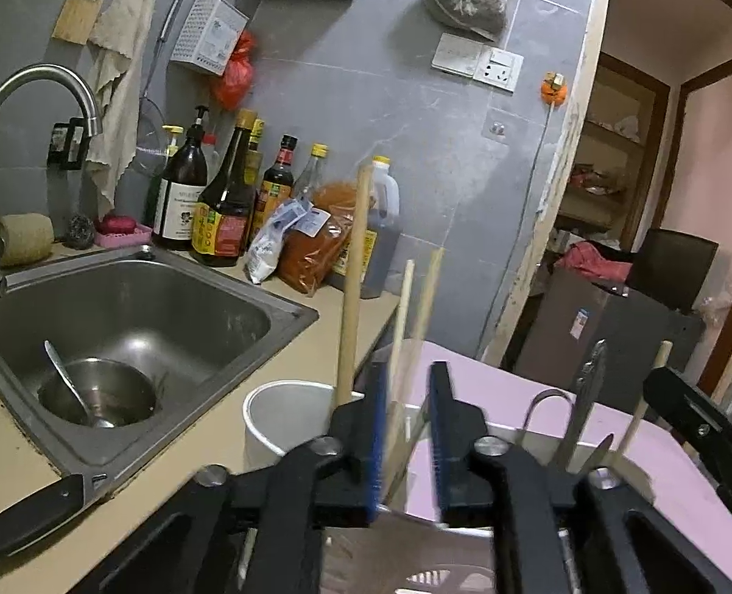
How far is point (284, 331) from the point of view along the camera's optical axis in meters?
0.463

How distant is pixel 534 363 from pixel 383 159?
44.24 inches

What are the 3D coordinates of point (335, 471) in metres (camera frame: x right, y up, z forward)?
(-0.007, -0.039, 0.076)

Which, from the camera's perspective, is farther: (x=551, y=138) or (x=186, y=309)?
(x=551, y=138)

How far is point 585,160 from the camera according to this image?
1.724 m

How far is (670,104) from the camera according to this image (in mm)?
1361

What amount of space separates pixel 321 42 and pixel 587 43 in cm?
57.6

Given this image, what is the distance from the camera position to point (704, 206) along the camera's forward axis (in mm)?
1054

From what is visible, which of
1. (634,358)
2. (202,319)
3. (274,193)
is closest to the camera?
(202,319)

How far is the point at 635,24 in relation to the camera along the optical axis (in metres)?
1.269

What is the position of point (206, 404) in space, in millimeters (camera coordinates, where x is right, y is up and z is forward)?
(-136, -91, 287)

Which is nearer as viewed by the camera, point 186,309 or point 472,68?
point 186,309

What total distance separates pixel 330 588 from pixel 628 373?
4.208 ft

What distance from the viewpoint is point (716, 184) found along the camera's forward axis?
3.195 ft

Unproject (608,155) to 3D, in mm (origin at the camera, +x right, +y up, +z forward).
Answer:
(1361, 799, 1682)

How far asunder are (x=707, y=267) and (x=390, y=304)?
115.9cm

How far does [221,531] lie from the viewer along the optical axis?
5.7cm

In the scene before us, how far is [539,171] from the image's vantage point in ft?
2.108

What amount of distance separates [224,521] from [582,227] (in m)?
2.109

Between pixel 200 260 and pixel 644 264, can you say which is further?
pixel 644 264

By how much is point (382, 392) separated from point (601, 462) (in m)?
0.136

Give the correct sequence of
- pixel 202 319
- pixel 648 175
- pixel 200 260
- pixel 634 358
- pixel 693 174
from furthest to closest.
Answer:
pixel 648 175 > pixel 693 174 > pixel 634 358 > pixel 200 260 > pixel 202 319

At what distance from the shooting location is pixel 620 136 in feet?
5.110
